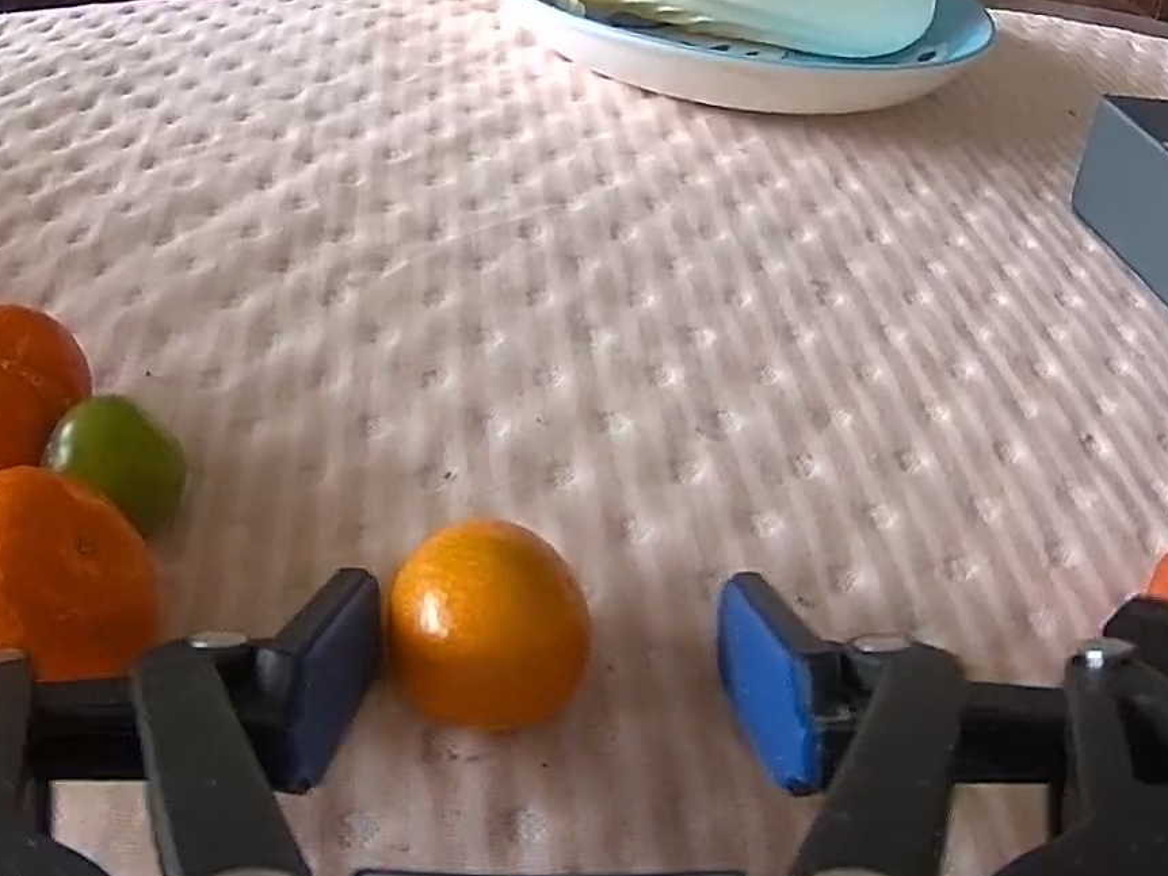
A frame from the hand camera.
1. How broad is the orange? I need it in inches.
1.3 inches
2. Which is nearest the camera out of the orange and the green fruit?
The orange
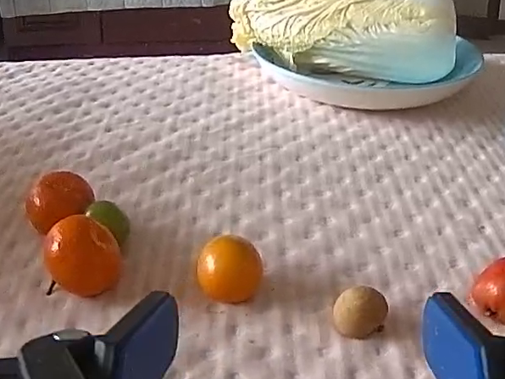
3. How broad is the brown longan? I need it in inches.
1.0 inches
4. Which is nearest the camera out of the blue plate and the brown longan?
The brown longan
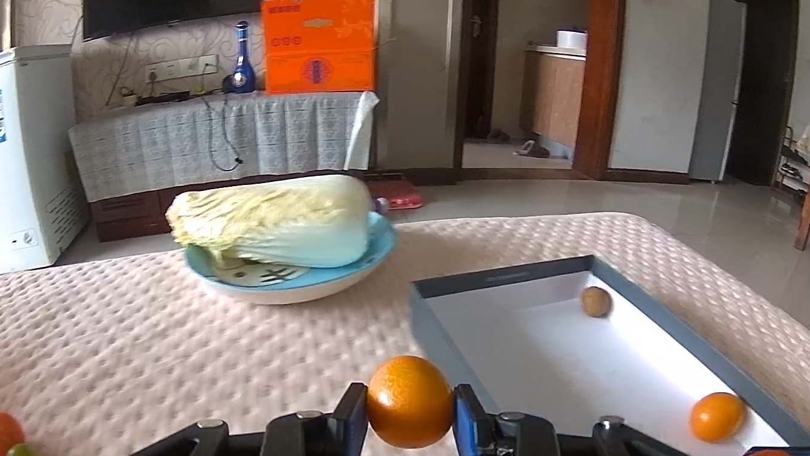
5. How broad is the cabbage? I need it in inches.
3.0 inches
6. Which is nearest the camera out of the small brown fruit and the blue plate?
The small brown fruit
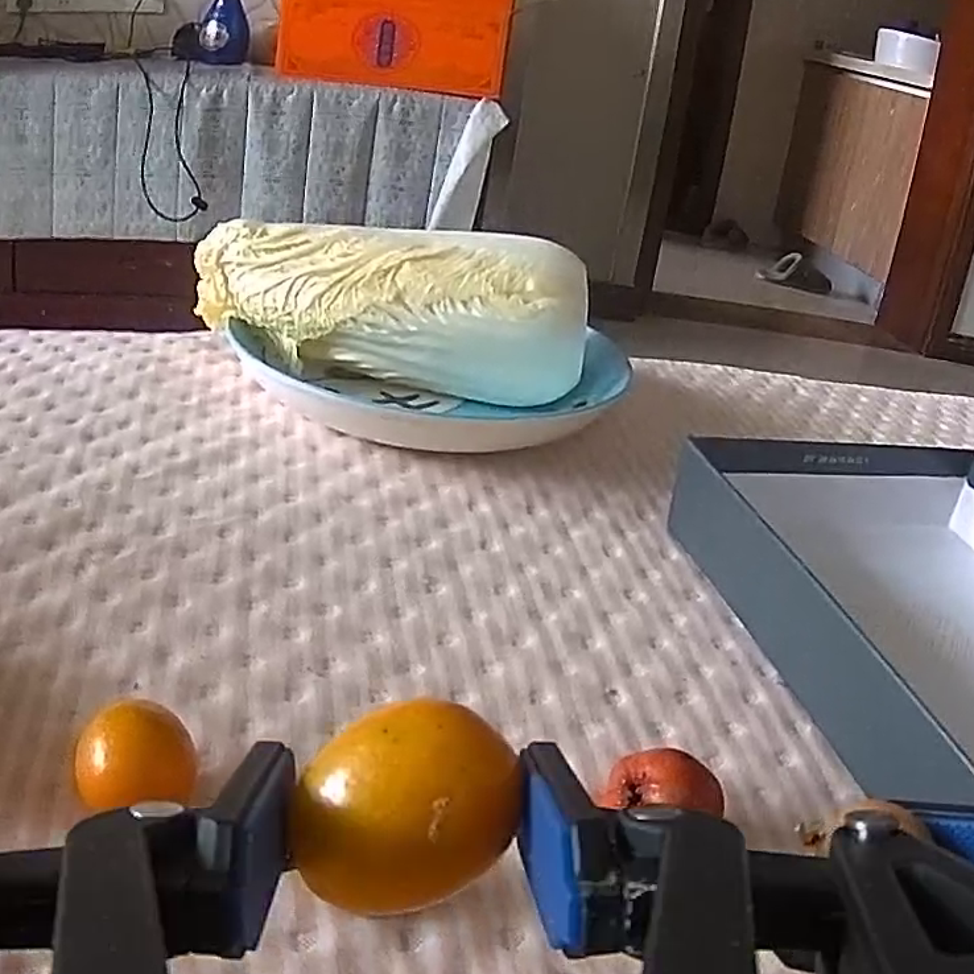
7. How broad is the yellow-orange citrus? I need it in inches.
1.5 inches
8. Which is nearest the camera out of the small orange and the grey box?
The small orange
